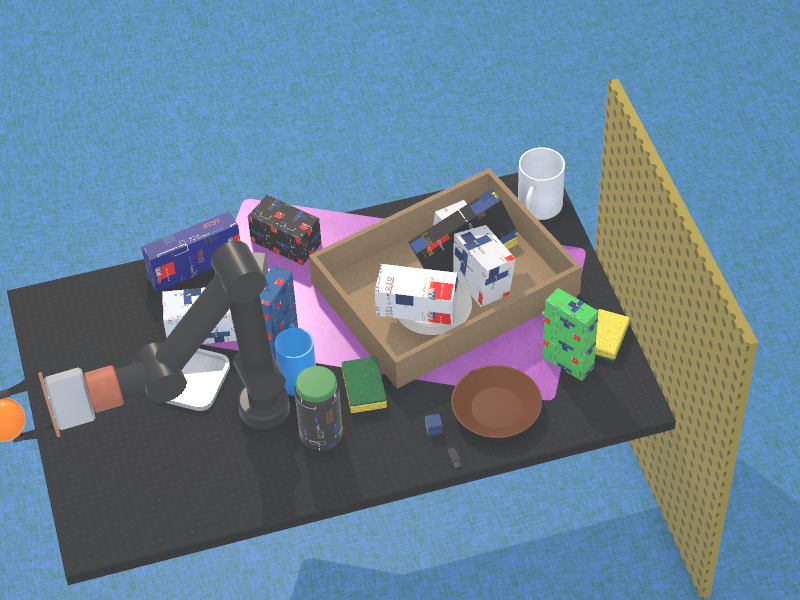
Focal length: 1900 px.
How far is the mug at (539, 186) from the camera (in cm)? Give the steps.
Actual size ~ 13.5 cm
Edge pixels: (538, 219), (542, 148)
Apparent size = sqrt((542 - 538)**2 + (219 - 148)**2) = 71 px
Distance from the camera = focal length * actual size / apparent size = 1900 * 13.5 / 71 = 361.3 cm
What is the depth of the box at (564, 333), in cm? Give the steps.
Actual size ~ 9.6 cm
Edge pixels: (544, 332), (596, 336)
Apparent size = sqrt((596 - 544)**2 + (336 - 332)**2) = 52 px
Distance from the camera = focal length * actual size / apparent size = 1900 * 9.6 / 52 = 350.8 cm
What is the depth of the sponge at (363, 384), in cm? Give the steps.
Actual size ~ 6.2 cm
Edge pixels: (346, 388), (381, 381)
Apparent size = sqrt((381 - 346)**2 + (388 - 381)**2) = 36 px
Distance from the camera = focal length * actual size / apparent size = 1900 * 6.2 / 36 = 327.2 cm
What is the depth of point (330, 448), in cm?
329.9
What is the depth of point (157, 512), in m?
3.224
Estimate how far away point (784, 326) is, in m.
4.264
